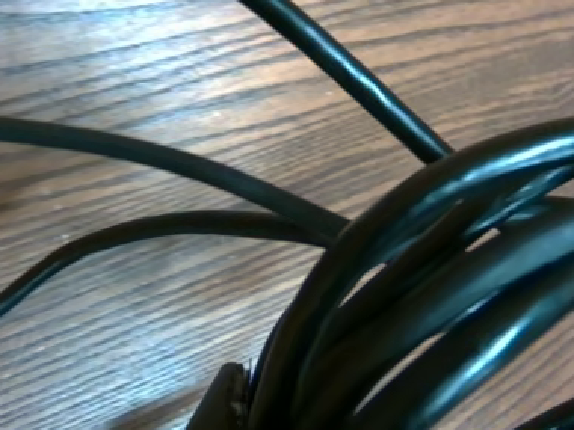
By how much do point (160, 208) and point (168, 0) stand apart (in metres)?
0.062

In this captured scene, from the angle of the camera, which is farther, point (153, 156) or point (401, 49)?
point (401, 49)

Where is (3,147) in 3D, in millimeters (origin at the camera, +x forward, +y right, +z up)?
(133, -78, 19)

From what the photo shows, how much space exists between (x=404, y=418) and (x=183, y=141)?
0.366 ft

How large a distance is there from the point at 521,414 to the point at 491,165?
20.9 cm

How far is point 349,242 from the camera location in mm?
72

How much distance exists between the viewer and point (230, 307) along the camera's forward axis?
0.547ft

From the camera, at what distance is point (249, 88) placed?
0.517 feet

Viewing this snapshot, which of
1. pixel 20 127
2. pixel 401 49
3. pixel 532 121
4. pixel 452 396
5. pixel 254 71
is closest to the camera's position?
pixel 452 396

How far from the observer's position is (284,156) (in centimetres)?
16.6

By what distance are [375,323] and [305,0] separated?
124mm

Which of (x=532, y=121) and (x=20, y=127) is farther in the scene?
(x=532, y=121)

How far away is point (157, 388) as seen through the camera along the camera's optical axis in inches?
6.33

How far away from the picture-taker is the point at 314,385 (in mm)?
73

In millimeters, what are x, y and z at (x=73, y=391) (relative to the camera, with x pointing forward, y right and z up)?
(150, -67, -55)

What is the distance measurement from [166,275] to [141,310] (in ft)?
0.045

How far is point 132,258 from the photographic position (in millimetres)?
151

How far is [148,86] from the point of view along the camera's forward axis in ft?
0.477

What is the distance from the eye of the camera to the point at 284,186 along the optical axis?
168 millimetres

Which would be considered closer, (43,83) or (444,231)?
(444,231)

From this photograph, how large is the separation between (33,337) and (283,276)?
81 mm

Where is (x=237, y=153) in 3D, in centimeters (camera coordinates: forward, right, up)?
(15.9, -1.6, 2.0)

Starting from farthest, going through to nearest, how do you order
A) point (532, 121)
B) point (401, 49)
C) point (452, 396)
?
1. point (532, 121)
2. point (401, 49)
3. point (452, 396)
